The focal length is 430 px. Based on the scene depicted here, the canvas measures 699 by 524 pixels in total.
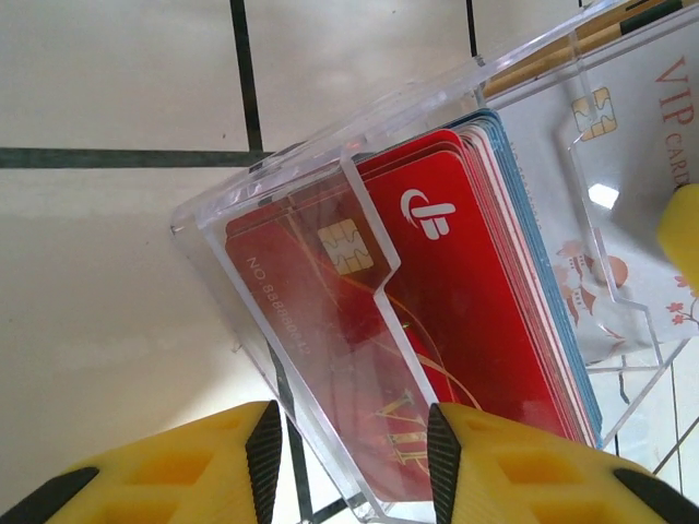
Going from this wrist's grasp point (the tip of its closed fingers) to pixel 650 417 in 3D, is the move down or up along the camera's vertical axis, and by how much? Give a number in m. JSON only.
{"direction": "down", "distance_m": 0.065}

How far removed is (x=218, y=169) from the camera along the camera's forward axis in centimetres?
10.6

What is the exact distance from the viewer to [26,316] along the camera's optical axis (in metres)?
0.082

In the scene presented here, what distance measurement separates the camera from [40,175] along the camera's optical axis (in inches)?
3.32

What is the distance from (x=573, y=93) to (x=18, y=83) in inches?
4.94

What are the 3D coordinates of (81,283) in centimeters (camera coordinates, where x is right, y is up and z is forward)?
(-5.5, -0.4, 8.8)

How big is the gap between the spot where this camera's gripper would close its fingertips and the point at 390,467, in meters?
0.028

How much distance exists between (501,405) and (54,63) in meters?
0.116

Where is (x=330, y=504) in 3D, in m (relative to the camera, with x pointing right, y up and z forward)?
(-0.005, -0.070, 0.124)

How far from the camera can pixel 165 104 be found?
99mm

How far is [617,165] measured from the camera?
0.373 feet

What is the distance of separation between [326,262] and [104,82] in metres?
0.061

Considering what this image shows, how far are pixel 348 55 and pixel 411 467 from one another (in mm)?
119

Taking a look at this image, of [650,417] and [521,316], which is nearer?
[521,316]

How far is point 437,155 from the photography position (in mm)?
74

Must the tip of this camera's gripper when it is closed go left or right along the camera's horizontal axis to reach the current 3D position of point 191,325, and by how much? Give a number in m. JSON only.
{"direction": "left", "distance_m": 0.038}

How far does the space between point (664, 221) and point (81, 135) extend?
0.454 ft

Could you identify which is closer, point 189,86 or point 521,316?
point 521,316

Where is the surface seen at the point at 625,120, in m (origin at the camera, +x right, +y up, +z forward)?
(0.071, 0.037, 0.109)

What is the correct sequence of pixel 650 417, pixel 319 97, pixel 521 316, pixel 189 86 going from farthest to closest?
pixel 650 417 → pixel 319 97 → pixel 189 86 → pixel 521 316

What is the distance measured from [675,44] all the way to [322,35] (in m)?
0.089

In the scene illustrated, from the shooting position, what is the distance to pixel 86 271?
8.9 centimetres

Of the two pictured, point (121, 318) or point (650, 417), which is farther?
point (650, 417)

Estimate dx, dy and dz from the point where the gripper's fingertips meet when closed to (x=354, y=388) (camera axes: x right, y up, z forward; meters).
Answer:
(0.000, 0.005, 0.010)

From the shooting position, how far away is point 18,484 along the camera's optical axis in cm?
8.1

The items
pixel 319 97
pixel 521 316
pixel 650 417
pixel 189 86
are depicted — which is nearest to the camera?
pixel 521 316

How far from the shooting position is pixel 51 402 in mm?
85
